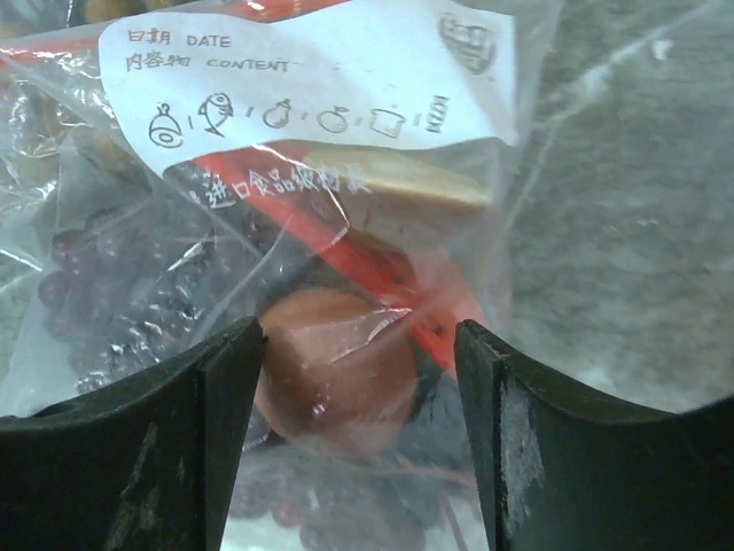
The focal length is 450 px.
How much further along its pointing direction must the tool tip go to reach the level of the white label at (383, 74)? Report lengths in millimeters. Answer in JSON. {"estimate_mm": 39}
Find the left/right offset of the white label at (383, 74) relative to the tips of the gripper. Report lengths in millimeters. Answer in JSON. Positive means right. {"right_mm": 5}
